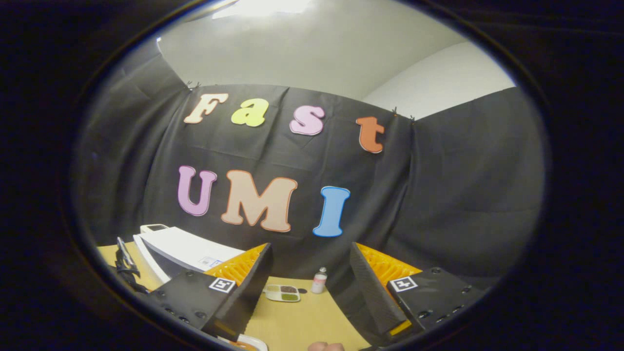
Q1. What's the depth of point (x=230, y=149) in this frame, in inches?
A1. approx. 29.6 in

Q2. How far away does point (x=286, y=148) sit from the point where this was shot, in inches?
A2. approx. 31.4 in

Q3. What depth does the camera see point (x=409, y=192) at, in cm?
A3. approx. 77.3 cm

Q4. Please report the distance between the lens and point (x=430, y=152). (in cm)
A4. approx. 68.4 cm

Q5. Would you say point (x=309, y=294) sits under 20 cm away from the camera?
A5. no

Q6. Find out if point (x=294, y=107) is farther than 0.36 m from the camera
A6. yes

